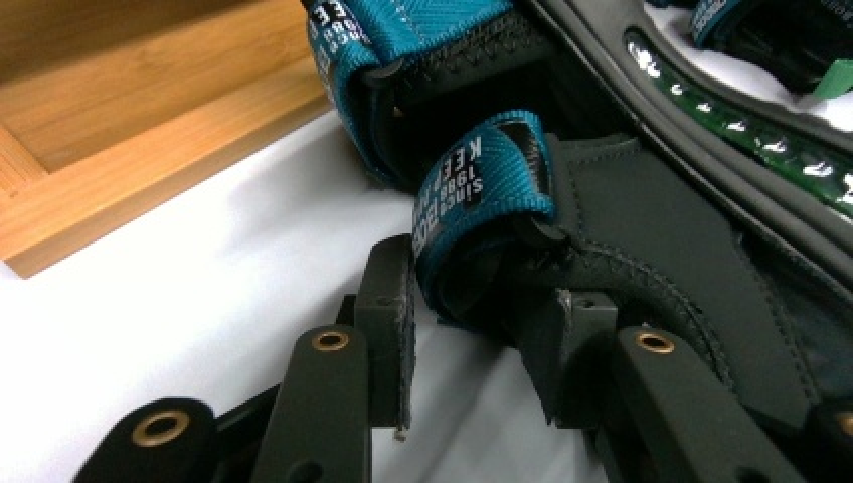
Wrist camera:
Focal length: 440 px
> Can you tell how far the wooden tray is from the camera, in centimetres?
14.3
